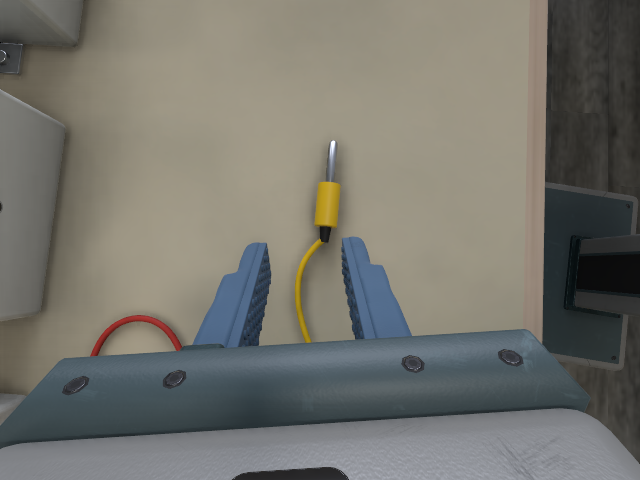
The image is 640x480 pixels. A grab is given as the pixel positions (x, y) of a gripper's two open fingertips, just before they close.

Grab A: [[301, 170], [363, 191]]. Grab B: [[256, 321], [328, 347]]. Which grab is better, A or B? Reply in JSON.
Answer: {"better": "A", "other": "slips"}

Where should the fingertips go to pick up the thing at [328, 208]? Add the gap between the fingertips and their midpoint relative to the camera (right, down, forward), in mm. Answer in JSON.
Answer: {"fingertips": [[291, 213], [356, 232]], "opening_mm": 45, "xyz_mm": [3, -11, 214]}

